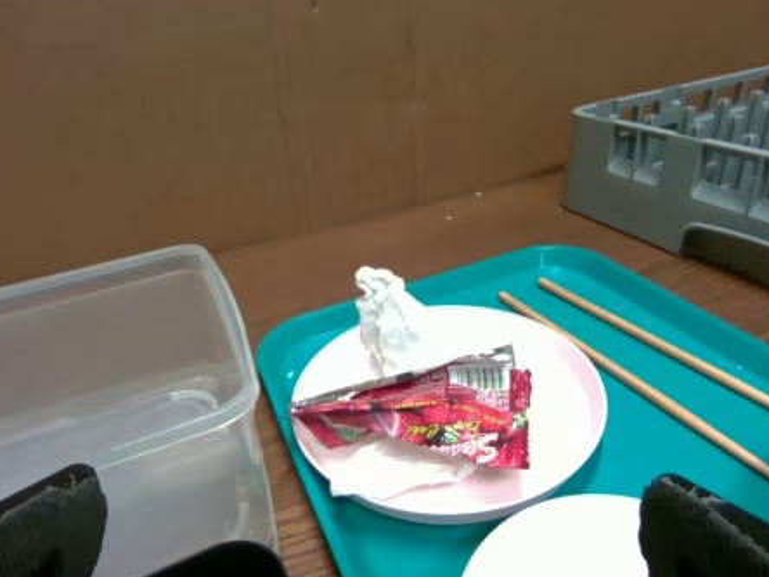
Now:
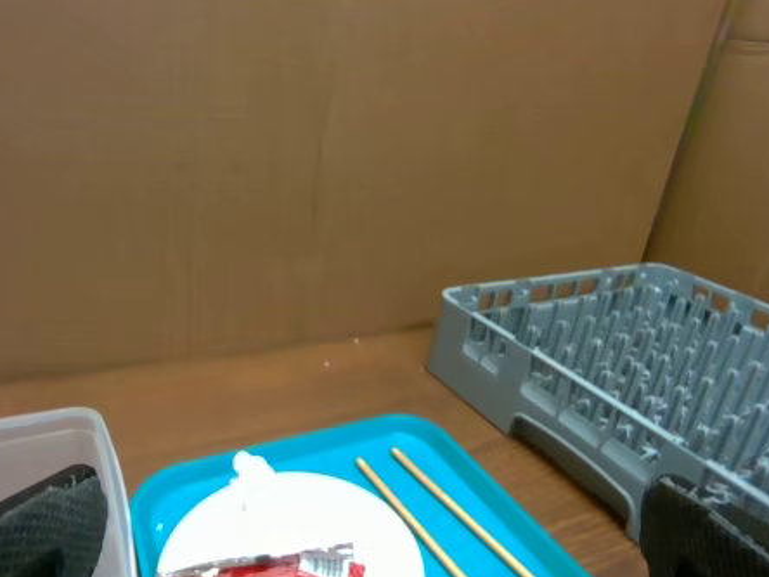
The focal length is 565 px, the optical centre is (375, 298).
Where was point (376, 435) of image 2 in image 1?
[519, 268]
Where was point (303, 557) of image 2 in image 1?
[453, 370]
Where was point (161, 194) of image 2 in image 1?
[239, 44]
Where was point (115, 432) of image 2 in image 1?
[235, 301]
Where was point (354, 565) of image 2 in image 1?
[516, 372]
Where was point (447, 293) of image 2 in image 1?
[580, 110]
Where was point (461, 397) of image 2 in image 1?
[612, 227]
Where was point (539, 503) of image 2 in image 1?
[736, 315]
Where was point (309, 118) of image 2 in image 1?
out of view
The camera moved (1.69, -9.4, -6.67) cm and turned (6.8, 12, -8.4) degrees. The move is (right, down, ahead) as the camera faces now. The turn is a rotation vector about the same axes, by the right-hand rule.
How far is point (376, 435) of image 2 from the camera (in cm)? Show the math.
Match in image 1: (519, 268)
Lens distortion: small
Corrected for the turn = (519, 268) rotated by (-6.8, -12, 8.4) degrees = (396, 347)
Disparity in y = 347 - 435 = -88 px
Pixels from centre = 347 - 298 = 49 px
Depth = (focal length * move down - pixels from centre * move ahead) / disparity = (565 * (-9.4) - 49 * (-6.67)) / (-88) = (-5311 - (-326.83)) / (-88) = -4984.17 / (-88) = 56.6 cm
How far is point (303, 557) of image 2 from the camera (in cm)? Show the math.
Match in image 1: (453, 370)
Lens distortion: small
Corrected for the turn = (453, 370) rotated by (-6.8, -12, 8.4) degrees = (318, 441)
Disparity in y = 441 - 557 = -116 px
Pixels from centre = 441 - 298 = 143 px
Depth = (focal length * move down - pixels from centre * move ahead) / disparity = (565 * (-9.4) - 143 * (-6.67)) / (-116) = (-5311 - (-953.81)) / (-116) = -4357.19 / (-116) = 37.6 cm
